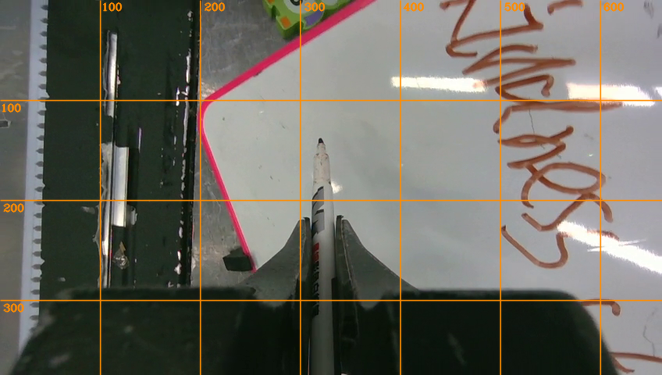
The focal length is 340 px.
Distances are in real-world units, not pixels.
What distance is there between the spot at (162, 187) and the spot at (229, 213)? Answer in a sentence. The real-world distance between the spot at (162, 187) and the spot at (229, 213) is approximately 6.9 cm.
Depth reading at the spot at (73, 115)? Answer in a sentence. The z-distance from the camera to the spot at (73, 115) is 28.5 cm.
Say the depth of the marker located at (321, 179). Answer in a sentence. The distance between the lens and the marker located at (321, 179) is 15.6 cm.
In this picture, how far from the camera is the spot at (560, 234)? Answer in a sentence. From the lens, the spot at (560, 234) is about 17.0 cm away.
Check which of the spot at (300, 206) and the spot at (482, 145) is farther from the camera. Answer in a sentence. When the spot at (300, 206) and the spot at (482, 145) are compared by camera distance, the farther is the spot at (300, 206).
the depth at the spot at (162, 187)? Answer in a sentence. The spot at (162, 187) is at a depth of 30.0 cm.
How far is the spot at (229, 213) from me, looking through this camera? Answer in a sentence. The camera sees the spot at (229, 213) at a depth of 28.6 cm.
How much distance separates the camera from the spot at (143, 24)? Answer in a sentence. The distance between the lens and the spot at (143, 24) is 29.2 cm.
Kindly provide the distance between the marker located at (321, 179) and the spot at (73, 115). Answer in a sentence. Taking depth into account, the marker located at (321, 179) and the spot at (73, 115) are 25.6 cm apart.
